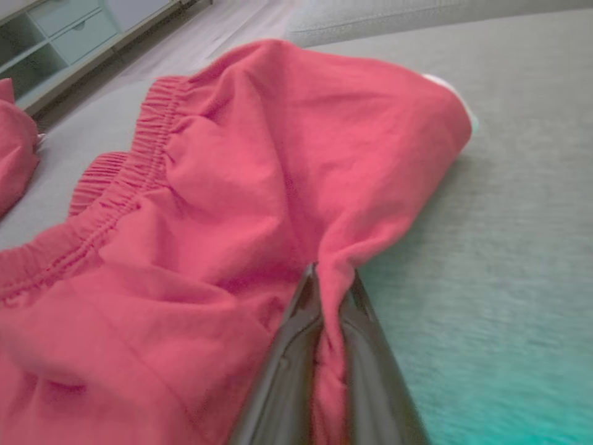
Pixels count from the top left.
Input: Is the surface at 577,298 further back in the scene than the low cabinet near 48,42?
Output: No
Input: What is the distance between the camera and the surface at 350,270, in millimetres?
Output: 86 mm
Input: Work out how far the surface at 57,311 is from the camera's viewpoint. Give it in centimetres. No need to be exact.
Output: 10 cm
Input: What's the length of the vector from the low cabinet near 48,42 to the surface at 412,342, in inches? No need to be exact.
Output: 95 in
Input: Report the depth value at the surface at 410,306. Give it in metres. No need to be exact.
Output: 0.09 m
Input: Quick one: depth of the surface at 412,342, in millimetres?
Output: 83 mm
